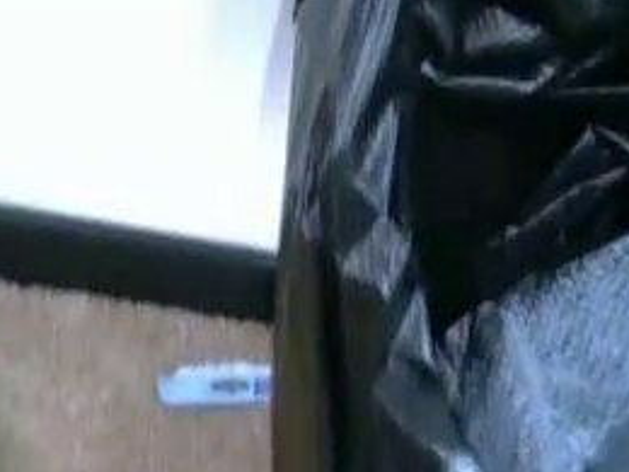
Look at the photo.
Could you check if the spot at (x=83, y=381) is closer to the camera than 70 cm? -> yes
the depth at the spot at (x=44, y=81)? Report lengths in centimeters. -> around 44.2 cm
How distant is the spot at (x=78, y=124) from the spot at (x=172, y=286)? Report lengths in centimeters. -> around 13.1 cm
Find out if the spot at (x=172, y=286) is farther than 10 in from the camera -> yes
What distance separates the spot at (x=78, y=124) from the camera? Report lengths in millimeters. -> around 469 mm
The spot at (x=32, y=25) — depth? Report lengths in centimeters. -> around 41.7 cm
